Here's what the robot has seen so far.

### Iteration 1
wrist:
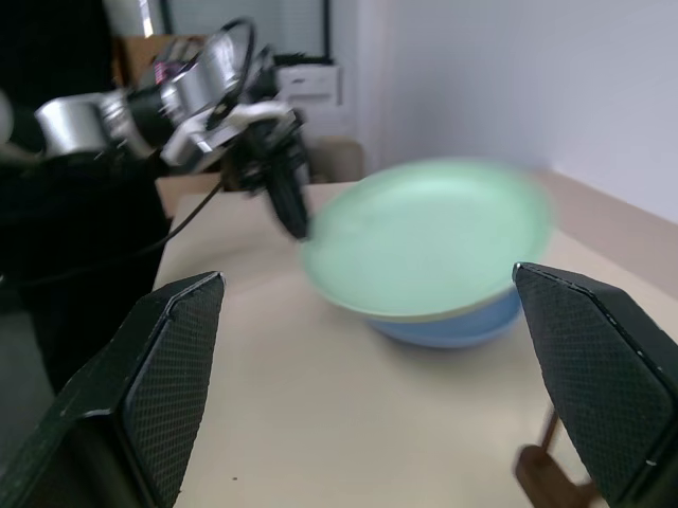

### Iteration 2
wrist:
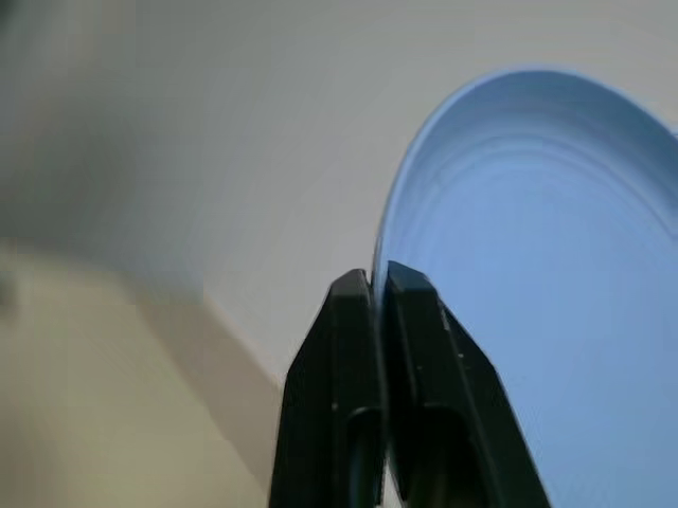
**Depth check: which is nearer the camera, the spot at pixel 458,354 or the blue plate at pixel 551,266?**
the spot at pixel 458,354

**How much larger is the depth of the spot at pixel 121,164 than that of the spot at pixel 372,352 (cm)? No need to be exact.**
80 centimetres

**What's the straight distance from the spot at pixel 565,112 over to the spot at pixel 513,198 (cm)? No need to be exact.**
4 centimetres

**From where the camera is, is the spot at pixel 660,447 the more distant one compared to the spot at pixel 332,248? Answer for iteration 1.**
no

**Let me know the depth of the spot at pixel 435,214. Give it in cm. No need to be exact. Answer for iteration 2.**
13 centimetres

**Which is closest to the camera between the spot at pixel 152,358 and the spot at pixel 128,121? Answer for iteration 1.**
the spot at pixel 152,358

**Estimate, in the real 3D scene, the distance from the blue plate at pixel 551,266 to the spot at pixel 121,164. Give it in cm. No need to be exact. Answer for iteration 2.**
91 centimetres

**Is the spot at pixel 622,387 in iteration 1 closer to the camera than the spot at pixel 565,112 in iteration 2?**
yes

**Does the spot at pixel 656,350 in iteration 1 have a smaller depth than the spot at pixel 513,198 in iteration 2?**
yes

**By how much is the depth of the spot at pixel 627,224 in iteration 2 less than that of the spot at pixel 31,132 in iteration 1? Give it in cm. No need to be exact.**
20 centimetres

